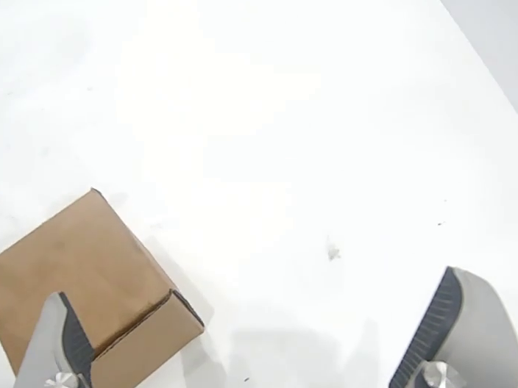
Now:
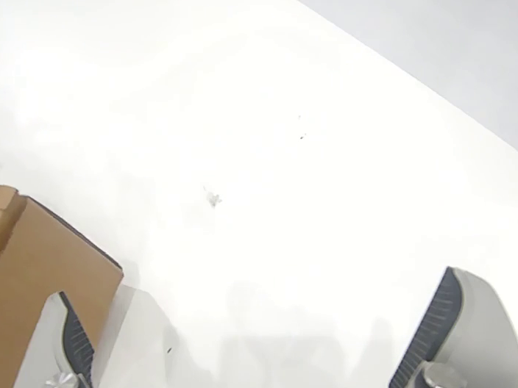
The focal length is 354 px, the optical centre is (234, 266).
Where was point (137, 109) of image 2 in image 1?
[288, 126]
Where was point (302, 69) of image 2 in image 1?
[466, 149]
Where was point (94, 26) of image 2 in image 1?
[271, 14]
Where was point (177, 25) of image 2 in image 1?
[355, 47]
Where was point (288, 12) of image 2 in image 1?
[474, 77]
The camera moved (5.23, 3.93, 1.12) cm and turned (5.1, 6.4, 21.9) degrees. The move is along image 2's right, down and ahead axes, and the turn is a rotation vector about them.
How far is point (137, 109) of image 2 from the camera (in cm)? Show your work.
In image 1: (288, 126)
Lens distortion: small
With the camera's turn undone = (288, 126) rotated by (-5.1, -6.4, -21.9) degrees = (200, 159)
Disparity in x = 200 - 137 = 63 px
Pixels from centre = 200 - 234 = -34 px
Depth = (focal length · move right - pixels from centre · move ahead) / disparity = (354 · 5.23 - (-34) · 1.12) / 63 = (1851.42 - (-38.08)) / 63 = 1889.5 / 63 = 30.0 cm
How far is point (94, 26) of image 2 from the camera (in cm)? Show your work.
In image 1: (271, 14)
Lens distortion: too large to triangulate
Depth by eye ≈ 34.8 cm
